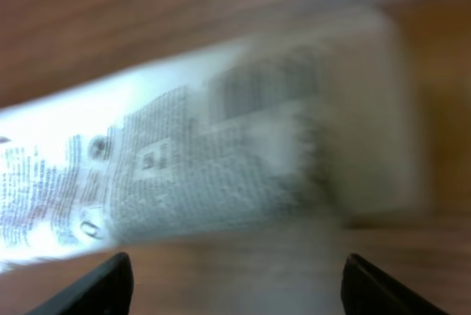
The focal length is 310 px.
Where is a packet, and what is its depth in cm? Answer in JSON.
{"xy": [239, 133], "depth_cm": 11.1}
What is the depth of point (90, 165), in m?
0.13
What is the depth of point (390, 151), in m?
0.10
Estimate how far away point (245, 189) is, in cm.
11.6
